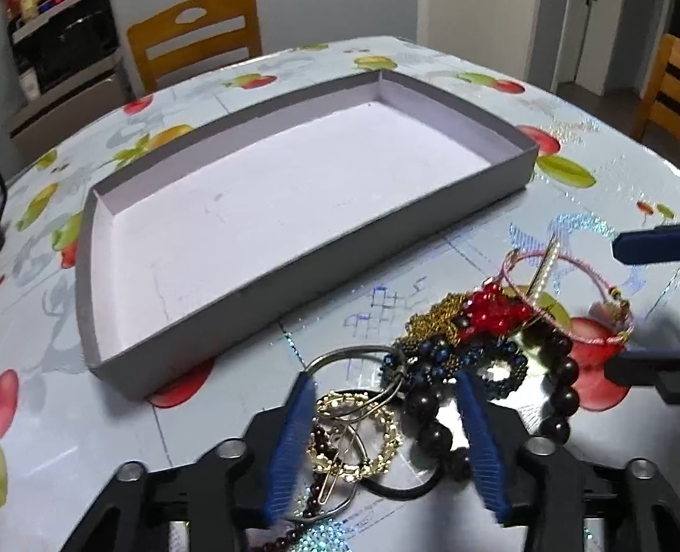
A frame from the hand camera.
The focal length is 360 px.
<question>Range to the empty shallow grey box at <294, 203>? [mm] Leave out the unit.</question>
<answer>238</answer>
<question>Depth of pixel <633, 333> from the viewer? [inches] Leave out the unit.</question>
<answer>5.7</answer>
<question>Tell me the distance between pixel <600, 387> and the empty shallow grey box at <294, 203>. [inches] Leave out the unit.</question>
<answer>8.4</answer>
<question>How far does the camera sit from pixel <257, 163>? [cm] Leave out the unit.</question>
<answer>27.9</answer>
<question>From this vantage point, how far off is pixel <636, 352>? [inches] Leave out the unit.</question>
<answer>3.5</answer>
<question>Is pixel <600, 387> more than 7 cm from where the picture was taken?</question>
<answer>Yes.</answer>
